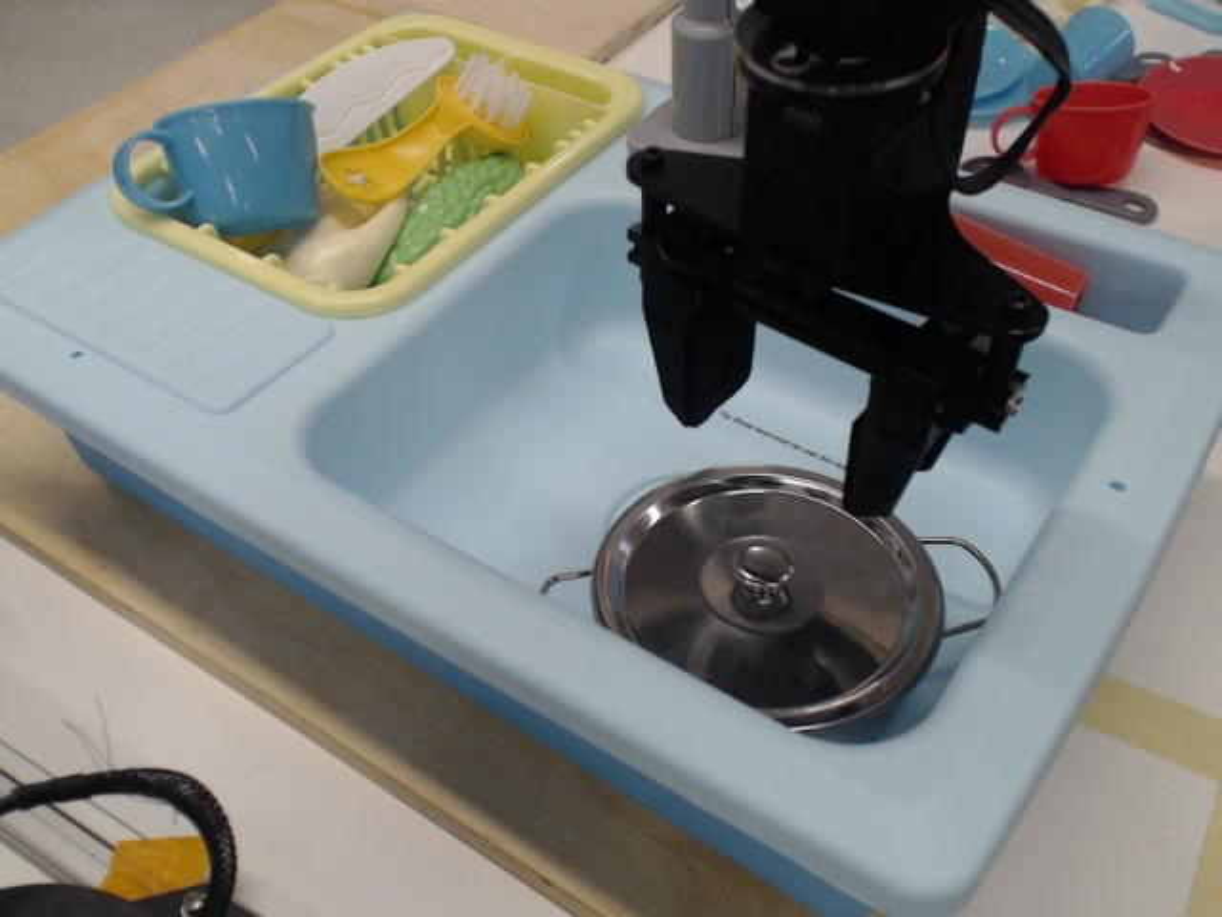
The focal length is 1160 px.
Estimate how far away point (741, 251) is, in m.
0.277
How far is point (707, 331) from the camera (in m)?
0.287
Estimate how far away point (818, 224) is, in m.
0.235
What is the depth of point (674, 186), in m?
0.265
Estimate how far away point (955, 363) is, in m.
0.241
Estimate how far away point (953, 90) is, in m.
0.236
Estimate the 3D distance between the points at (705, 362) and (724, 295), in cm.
2.3
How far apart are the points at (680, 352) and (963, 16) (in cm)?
10.8
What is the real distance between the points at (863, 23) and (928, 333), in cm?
7.0
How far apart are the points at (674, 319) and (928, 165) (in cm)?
6.8
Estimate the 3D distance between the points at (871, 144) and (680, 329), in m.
0.076
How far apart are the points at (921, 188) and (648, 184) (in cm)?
6.2
